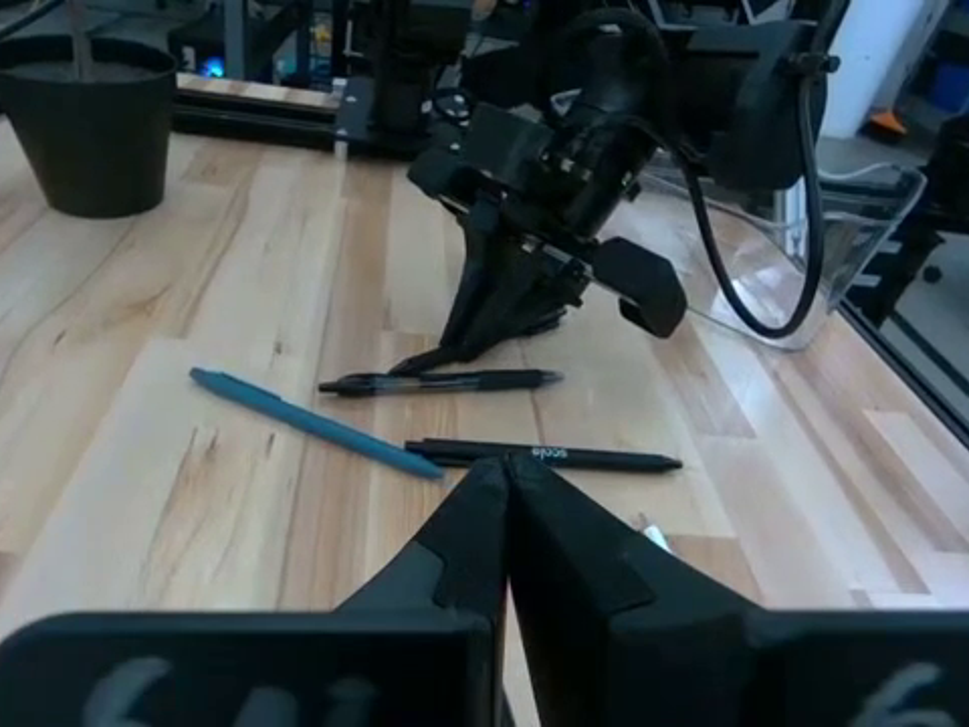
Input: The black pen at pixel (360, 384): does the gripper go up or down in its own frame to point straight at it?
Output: down
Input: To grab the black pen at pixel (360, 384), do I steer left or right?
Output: left
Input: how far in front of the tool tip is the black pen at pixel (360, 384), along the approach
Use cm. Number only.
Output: 24
